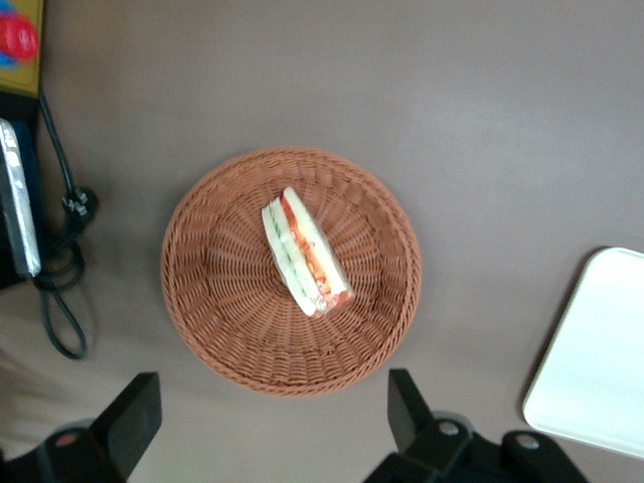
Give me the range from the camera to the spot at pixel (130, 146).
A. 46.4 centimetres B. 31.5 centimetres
A
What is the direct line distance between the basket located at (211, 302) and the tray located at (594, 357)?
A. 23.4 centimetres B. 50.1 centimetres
B
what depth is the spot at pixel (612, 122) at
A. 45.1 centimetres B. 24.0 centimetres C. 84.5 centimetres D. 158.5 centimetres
A
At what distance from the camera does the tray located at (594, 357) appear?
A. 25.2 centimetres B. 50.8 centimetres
B
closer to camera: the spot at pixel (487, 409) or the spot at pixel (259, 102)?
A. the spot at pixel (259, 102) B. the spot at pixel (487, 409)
A
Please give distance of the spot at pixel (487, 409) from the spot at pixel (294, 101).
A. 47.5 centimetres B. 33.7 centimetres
A
